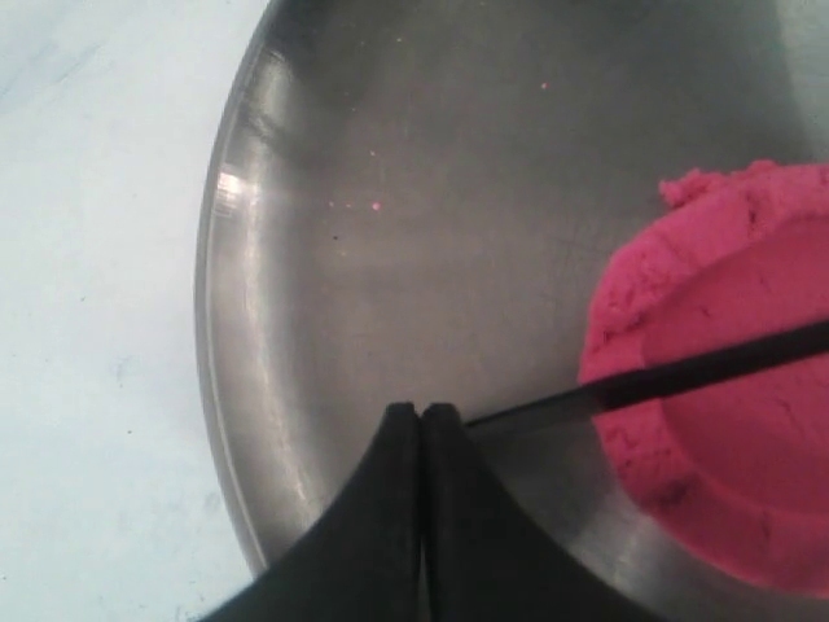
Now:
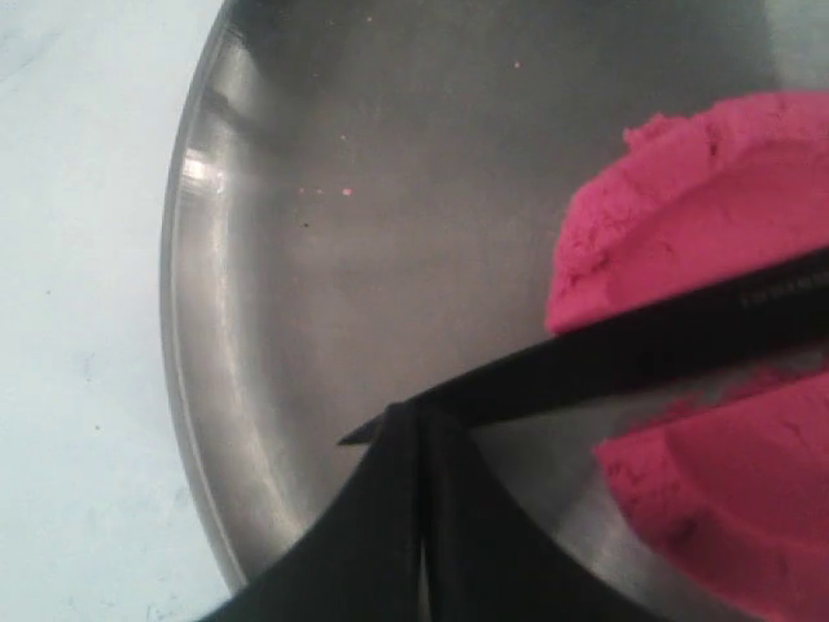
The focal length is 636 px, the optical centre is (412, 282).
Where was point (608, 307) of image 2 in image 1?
moved
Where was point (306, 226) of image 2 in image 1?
[336, 239]
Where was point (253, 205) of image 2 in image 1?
[284, 218]
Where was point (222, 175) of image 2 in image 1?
[255, 189]
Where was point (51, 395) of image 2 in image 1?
[85, 400]
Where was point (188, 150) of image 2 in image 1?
[224, 165]
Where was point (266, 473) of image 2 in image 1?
[296, 479]
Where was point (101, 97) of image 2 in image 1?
[137, 111]
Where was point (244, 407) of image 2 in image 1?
[275, 414]
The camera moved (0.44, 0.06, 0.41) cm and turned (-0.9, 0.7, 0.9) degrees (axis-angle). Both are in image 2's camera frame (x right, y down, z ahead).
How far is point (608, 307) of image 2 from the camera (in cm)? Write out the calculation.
In image 1: it moved, so can't triangulate
Depth by eye ~ 11.0 cm
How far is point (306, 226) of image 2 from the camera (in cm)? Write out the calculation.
In image 1: (336, 239)
Lens distortion: small
Corrected for the turn = (336, 239) rotated by (0.9, -0.7, -0.9) degrees = (327, 230)
Parallax in x = 327 - 306 = 21 px
Pixels from centre = 327 - 412 = -85 px
Depth = (focal length * move right - pixels from centre * move ahead) / parallax = (636 * 0.44 - (-85) * 0.41) / 21 = (279.84 - (-34.85)) / 21 = 314.69 / 21 = 15.0 cm
